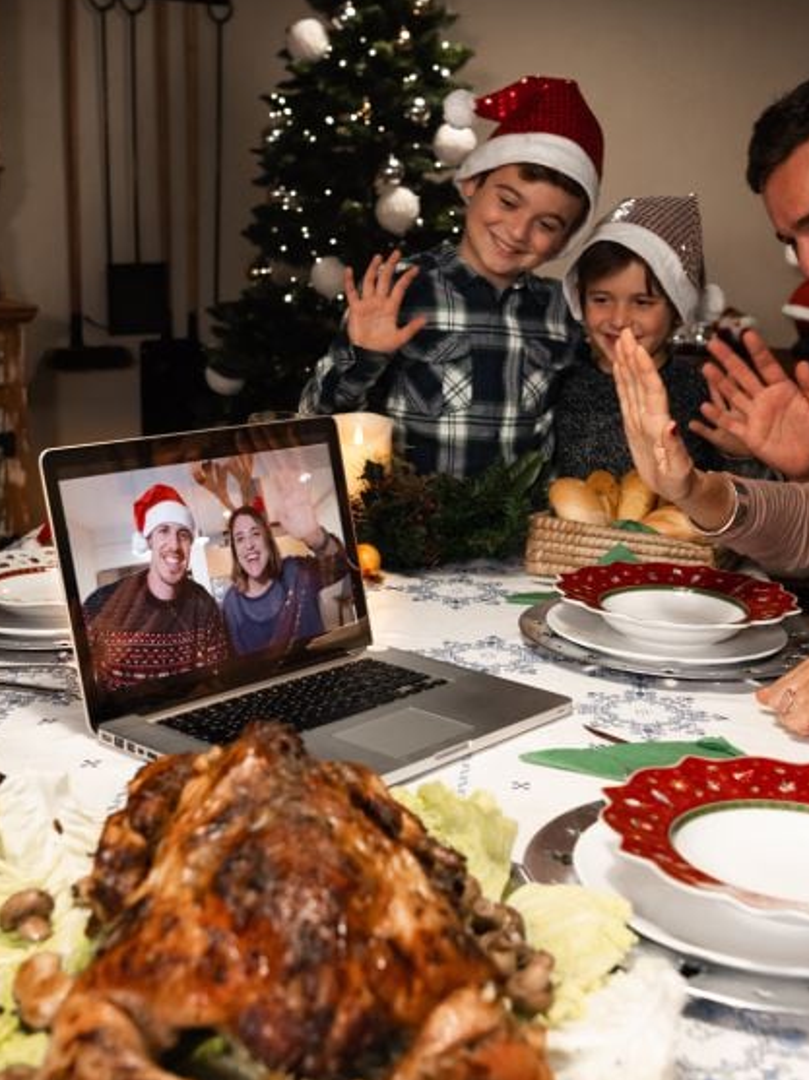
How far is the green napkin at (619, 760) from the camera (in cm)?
153.4
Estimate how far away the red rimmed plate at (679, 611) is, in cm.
200.6
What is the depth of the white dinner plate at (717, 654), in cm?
189.6
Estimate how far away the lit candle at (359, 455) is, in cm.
228.3
